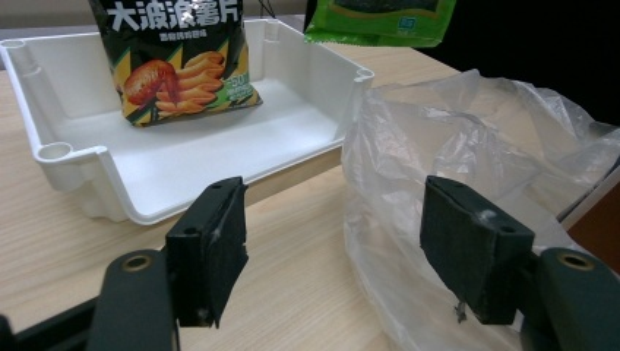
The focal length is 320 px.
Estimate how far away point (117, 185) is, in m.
0.204
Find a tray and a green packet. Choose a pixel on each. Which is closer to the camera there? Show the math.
Tray: pixel (135, 171), depth ≈ 28.9 cm
Green packet: pixel (356, 22), depth ≈ 23.2 cm
Depths: 23.2 < 28.9
Closer to the camera: green packet
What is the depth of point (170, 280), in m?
0.069
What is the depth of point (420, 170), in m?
0.201
